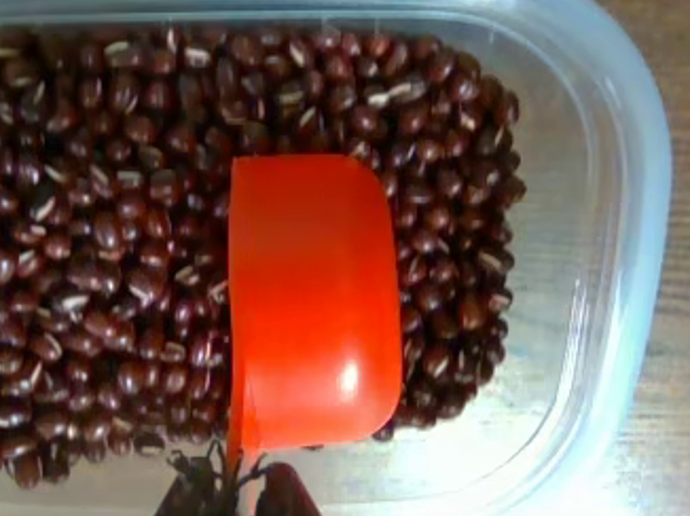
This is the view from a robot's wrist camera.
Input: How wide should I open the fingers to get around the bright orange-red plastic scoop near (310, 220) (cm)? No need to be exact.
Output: 3cm
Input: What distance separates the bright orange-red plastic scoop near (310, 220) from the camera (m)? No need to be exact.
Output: 0.12m
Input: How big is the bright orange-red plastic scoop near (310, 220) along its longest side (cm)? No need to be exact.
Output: 5cm
